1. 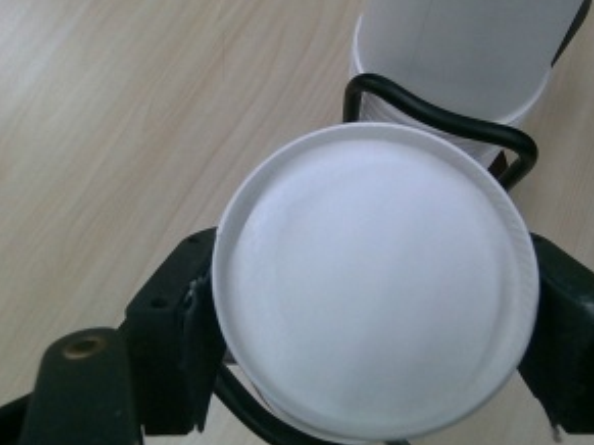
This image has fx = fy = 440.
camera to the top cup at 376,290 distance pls approx. 7.7 cm
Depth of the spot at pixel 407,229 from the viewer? approx. 7.9 cm
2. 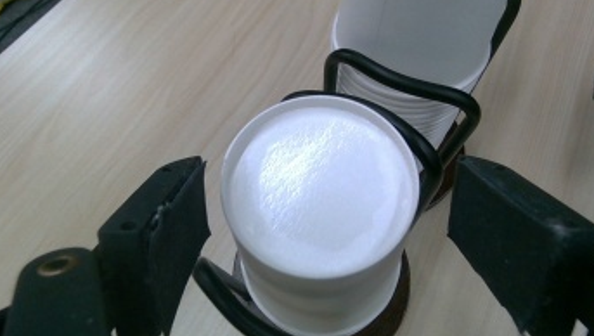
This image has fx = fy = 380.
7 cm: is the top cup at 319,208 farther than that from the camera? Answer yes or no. yes
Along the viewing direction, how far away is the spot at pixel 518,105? approx. 29.0 cm
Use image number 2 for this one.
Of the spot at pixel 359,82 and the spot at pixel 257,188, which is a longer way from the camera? the spot at pixel 359,82
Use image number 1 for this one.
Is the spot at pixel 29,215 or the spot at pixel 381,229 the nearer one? the spot at pixel 381,229
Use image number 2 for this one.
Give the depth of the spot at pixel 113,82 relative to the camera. approx. 31.4 cm
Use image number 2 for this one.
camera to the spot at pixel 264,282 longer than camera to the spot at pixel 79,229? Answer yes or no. no
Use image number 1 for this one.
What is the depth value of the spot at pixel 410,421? approx. 7.2 cm
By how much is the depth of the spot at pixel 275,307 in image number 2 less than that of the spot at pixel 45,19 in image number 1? 19.0 cm
